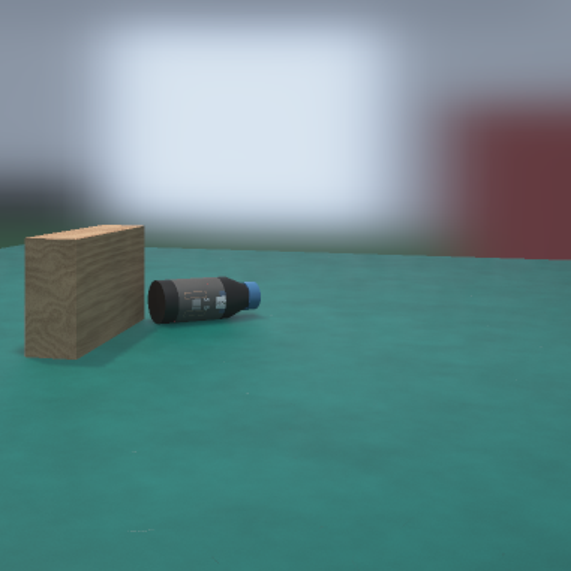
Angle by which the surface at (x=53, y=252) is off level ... 90 deg
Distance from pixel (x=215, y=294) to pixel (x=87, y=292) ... 182 millimeters
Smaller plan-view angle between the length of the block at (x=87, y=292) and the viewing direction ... 6 deg
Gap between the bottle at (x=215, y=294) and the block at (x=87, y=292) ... 6 millimeters
